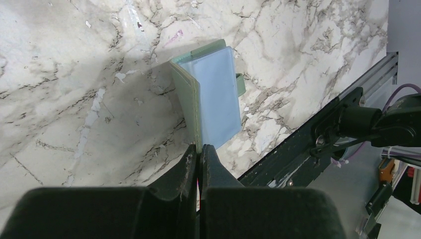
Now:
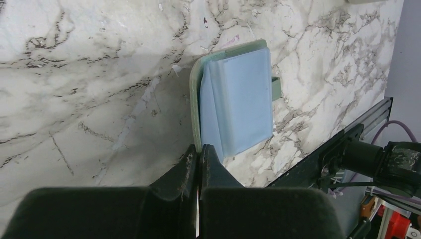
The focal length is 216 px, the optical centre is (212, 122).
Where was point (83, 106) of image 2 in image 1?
[36, 126]
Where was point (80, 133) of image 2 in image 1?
[39, 149]
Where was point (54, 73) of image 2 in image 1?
[1, 104]
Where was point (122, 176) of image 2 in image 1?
[91, 179]
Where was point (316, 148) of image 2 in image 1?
[305, 121]
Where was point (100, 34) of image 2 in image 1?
[34, 62]
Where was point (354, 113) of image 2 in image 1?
[348, 78]
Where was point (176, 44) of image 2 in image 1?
[114, 53]
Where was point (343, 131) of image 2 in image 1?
[338, 98]
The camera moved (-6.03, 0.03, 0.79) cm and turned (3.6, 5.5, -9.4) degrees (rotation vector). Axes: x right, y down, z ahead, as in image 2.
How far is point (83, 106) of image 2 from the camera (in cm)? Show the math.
In image 1: (36, 126)
Lens distortion: small
Corrected for the turn = (36, 126) rotated by (-3.6, -5.5, 9.4) degrees = (0, 107)
Disparity in x = 0 - 83 = -83 px
Pixels from centre = 0 - 212 = -212 px
Depth = (focal length · move right - pixels from centre · move ahead) / disparity = (216 · (-6.03) - (-212) · 0.79) / (-83) = (-1302.48 - (-167.48)) / (-83) = -1135 / (-83) = 13.7 cm
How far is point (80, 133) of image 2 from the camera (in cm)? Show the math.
In image 1: (39, 149)
Lens distortion: small
Corrected for the turn = (39, 149) rotated by (-3.6, -5.5, 9.4) degrees = (-3, 133)
Disparity in x = -3 - 80 = -83 px
Pixels from centre = -3 - 212 = -215 px
Depth = (focal length · move right - pixels from centre · move ahead) / disparity = (216 · (-6.03) - (-215) · 0.79) / (-83) = (-1302.48 - (-169.85)) / (-83) = -1132.63 / (-83) = 13.6 cm
